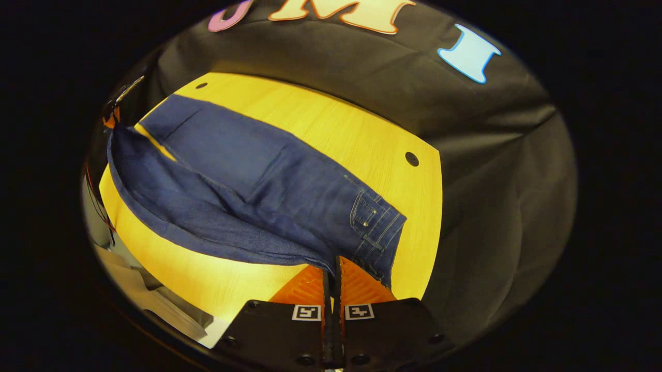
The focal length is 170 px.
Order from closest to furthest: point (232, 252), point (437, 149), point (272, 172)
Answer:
point (232, 252) < point (272, 172) < point (437, 149)

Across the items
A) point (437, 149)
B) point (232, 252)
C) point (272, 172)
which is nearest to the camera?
point (232, 252)

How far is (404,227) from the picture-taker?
33.5cm

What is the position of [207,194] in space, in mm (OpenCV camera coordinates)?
(-221, 8, 233)

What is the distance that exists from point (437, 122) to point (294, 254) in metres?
0.55

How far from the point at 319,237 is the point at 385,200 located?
155 mm

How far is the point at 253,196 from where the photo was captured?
0.26 m

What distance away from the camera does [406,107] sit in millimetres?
396

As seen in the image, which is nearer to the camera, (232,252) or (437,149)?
(232,252)

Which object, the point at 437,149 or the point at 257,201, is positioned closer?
the point at 257,201

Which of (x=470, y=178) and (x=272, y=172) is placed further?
(x=470, y=178)

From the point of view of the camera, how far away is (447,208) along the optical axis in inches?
25.71

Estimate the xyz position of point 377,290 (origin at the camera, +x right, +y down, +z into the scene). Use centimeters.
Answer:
(2.8, 6.8, 7.9)

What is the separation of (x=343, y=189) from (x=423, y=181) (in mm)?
263

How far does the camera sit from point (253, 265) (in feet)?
0.72

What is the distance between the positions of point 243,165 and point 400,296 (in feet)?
1.43

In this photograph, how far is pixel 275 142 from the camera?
1.023 ft

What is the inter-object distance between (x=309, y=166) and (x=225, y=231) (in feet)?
0.66

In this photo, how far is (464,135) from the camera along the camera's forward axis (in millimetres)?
387

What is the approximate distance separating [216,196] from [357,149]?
0.33 meters

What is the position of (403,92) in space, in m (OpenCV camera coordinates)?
(0.194, -0.301, 0.347)

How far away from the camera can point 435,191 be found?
416mm

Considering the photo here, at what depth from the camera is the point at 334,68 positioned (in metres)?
0.33
